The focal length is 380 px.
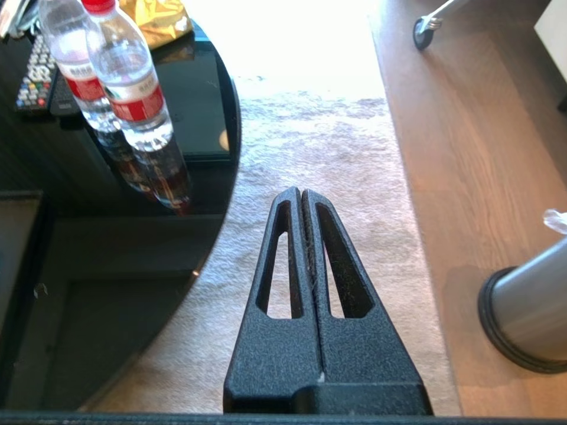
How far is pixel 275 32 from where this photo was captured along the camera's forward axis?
4.370 feet

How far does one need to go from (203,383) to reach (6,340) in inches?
17.65

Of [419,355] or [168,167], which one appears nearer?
[168,167]

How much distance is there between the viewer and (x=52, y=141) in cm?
52.6

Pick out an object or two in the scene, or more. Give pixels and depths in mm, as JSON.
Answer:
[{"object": "pale rug", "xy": [317, 153], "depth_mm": 1068}, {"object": "wooden floor", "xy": [471, 148], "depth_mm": 1084}, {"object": "trash bin", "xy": [541, 313], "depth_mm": 741}]

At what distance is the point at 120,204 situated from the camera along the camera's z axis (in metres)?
0.476

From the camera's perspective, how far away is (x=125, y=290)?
41.6cm

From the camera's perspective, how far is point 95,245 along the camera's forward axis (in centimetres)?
44.6

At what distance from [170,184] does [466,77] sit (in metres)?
1.110

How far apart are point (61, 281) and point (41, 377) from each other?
0.336ft

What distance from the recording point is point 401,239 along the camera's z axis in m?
0.931

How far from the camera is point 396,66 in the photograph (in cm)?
125.3

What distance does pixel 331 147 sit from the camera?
1.077 meters

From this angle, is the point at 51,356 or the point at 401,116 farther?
the point at 401,116

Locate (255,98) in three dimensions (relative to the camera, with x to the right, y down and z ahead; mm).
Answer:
(-88, -350, 1176)

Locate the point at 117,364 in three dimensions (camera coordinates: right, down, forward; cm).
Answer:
(-16.6, 15.2, 37.5)

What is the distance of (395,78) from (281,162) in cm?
49.2

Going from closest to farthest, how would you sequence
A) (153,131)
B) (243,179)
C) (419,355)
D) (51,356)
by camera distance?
1. (51,356)
2. (153,131)
3. (419,355)
4. (243,179)
